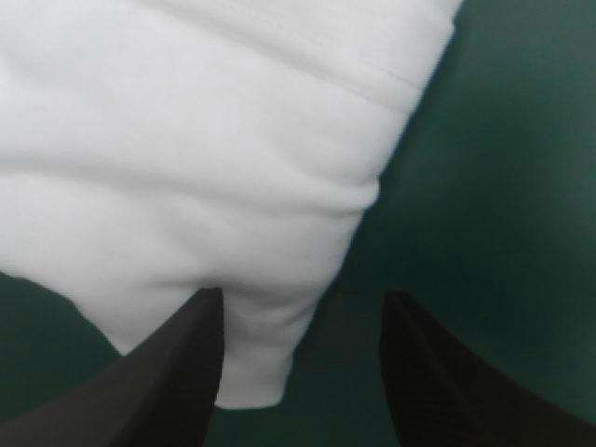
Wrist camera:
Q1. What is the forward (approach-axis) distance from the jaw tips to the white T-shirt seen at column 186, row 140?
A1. 0.3 inches

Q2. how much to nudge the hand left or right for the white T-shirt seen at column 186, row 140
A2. 1.1 inches left

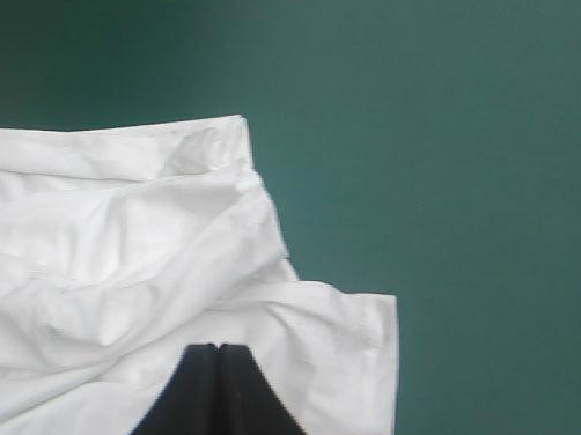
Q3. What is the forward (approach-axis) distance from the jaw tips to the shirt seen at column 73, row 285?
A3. 10.3 inches

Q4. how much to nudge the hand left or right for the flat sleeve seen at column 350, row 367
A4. 3.5 inches right

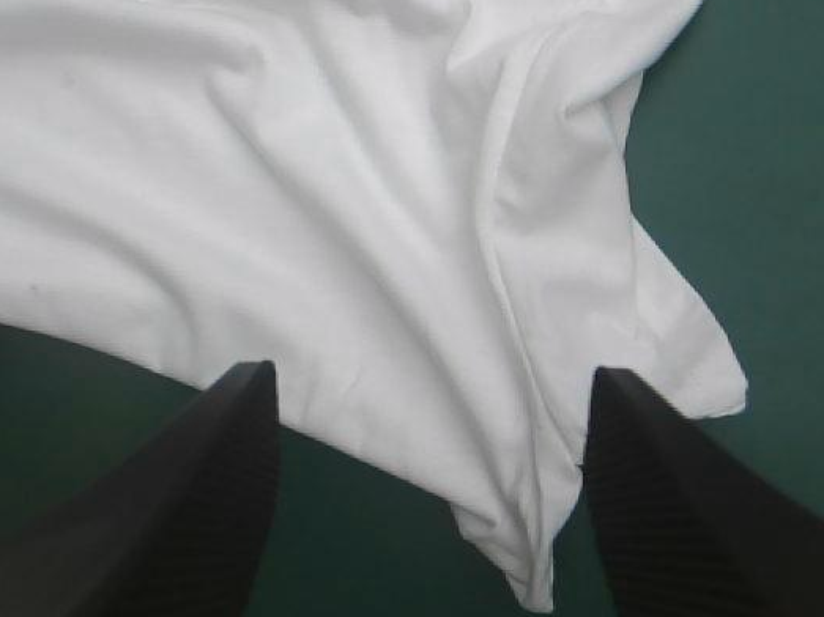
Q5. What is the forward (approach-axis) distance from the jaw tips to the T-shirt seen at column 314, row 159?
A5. 8.4 inches

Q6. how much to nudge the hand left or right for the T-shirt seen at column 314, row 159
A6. 1.9 inches left

